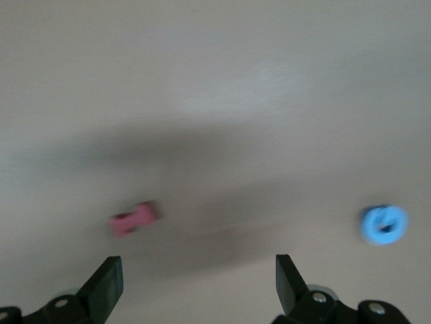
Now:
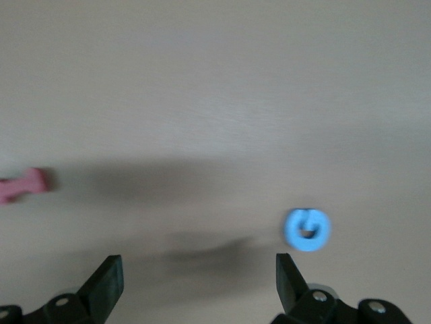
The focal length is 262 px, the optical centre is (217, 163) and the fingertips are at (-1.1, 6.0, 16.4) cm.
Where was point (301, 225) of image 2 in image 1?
[378, 220]
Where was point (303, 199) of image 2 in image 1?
[379, 196]
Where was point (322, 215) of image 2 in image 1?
[400, 210]
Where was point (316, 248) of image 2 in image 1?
[394, 240]
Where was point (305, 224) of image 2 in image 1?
[383, 219]
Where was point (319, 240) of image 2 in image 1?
[397, 233]
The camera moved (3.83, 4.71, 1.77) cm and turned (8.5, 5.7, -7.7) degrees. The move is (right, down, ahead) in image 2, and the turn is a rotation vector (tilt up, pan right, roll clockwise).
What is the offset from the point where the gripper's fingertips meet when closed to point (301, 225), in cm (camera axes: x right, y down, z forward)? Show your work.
In image 1: (378, 220)
Lens distortion: small
Without the rotation = (378, 220) rotated by (-8.5, -5.7, 7.7) degrees = (339, 278)
Parallax in y = 278 - 225 = 53 px
Pixels from centre = 278 - 163 = 115 px
Depth = (focal length * move down - pixels from centre * move ahead) / parallax = (262 * 4.71 - 115 * 1.77) / 53 = (1234.02 - 203.55) / 53 = 1030.47 / 53 = 19.4 cm
Right of the camera = (x - centre x) * depth / focal length = (301 - 217) * 19.4 / 262 = 6.2 cm
Down from the camera = (y - centre y) * depth / focal length = (225 - 163) * 19.4 / 262 = 4.6 cm
From the fingertips = (right, down, depth) - fingertips = (6.2, 4.6, 19.4) - (-1.1, 6.0, 16.4) = (7.3, -1.4, 3.0) cm
Between the fingers? no
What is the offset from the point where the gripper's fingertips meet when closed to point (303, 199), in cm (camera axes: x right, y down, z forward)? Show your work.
In image 1: (379, 196)
Lens distortion: small
Without the rotation = (379, 196) rotated by (-8.5, -5.7, 7.7) degrees = (342, 253)
Parallax in y = 253 - 199 = 54 px
Pixels from centre = 253 - 163 = 90 px
Depth = (focal length * move down - pixels from centre * move ahead) / parallax = (262 * 4.71 - 90 * 1.77) / 54 = (1234.02 - 159.3) / 54 = 1074.72 / 54 = 19.9 cm
Right of the camera = (x - centre x) * depth / focal length = (303 - 217) * 19.9 / 262 = 6.5 cm
Down from the camera = (y - centre y) * depth / focal length = (199 - 163) * 19.9 / 262 = 2.7 cm
From the fingertips = (right, down, depth) - fingertips = (6.5, 2.7, 19.9) - (-1.1, 6.0, 16.4) = (7.6, -3.3, 3.5) cm
Between the fingers? no
